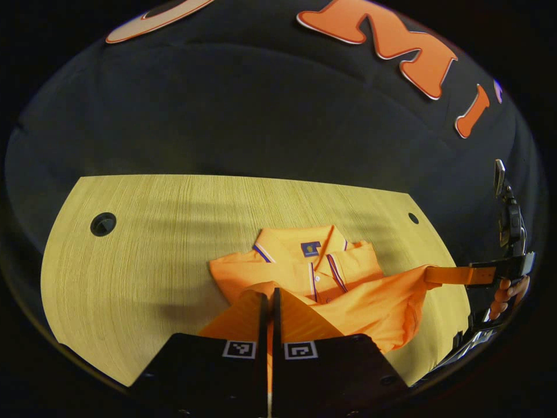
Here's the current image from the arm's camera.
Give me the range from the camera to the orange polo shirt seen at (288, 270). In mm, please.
around 266 millimetres

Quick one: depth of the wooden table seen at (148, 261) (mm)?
around 215 millimetres

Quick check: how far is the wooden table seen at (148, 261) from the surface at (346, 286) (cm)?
around 31.5 centimetres

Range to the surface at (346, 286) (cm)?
around 27.0 centimetres

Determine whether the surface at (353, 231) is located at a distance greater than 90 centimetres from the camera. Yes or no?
no

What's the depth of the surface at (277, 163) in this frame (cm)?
around 38.1 centimetres

